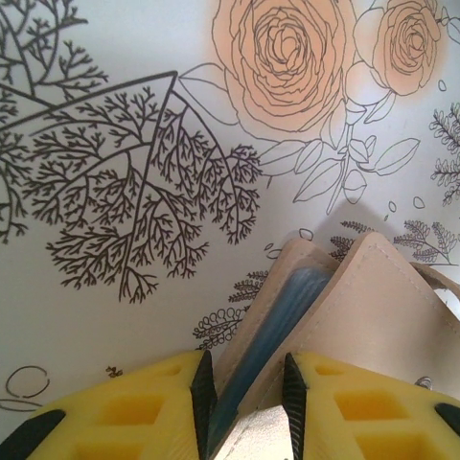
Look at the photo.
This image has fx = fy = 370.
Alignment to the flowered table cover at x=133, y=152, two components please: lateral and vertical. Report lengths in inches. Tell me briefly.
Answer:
Shift 0.9in left and 2.1in up.
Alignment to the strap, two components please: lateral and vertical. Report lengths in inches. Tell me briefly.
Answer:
Shift 2.4in right and 0.2in up.
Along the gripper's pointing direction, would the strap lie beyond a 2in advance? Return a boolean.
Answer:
false
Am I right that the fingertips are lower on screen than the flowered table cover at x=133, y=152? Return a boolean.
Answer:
True.
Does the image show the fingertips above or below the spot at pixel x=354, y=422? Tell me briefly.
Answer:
The fingertips appear above the spot at pixel x=354, y=422 in the image.
